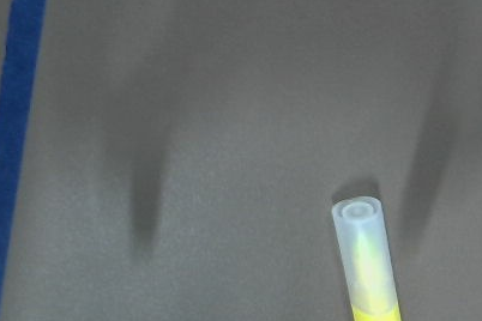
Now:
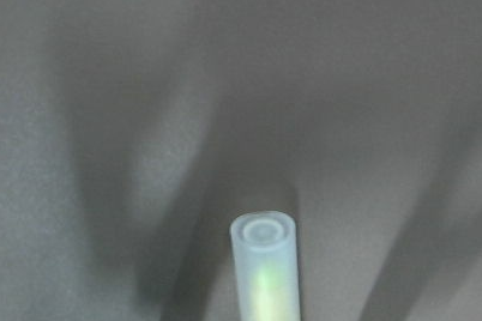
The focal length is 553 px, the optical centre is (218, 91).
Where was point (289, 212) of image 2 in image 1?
[374, 195]
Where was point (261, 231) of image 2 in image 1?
[356, 210]
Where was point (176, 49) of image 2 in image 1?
[277, 81]
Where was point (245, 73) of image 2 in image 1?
[328, 92]
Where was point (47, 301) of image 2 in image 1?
[191, 292]
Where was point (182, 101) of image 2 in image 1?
[284, 119]
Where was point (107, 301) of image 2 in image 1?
[238, 287]
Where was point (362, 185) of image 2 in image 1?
[427, 167]
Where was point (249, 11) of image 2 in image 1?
[327, 47]
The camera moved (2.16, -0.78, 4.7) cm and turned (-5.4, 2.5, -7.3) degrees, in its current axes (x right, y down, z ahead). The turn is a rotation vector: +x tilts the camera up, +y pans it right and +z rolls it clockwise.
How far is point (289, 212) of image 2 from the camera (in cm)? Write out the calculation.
Match in image 1: (374, 195)
Lens distortion: small
Without the rotation = (374, 195) rotated by (5.4, -2.5, 7.3) degrees = (335, 158)
Disparity in y = 158 - 212 = -54 px
Pixels from centre = 158 - 91 = 67 px
Depth = (focal length × move down - pixels from centre × move ahead) / disparity = (553 × (-0.78) - 67 × 4.7) / (-54) = (-431.34 - 314.9) / (-54) = -746.24 / (-54) = 13.8 cm
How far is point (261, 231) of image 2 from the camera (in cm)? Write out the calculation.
Match in image 1: (356, 210)
Lens distortion: small
Without the rotation = (356, 210) rotated by (5.4, -2.5, 7.3) degrees = (316, 170)
Disparity in y = 170 - 231 = -61 px
Pixels from centre = 170 - 91 = 79 px
Depth = (focal length × move down - pixels from centre × move ahead) / disparity = (553 × (-0.78) - 79 × 4.7) / (-61) = (-431.34 - 371.3) / (-61) = -802.64 / (-61) = 13.2 cm
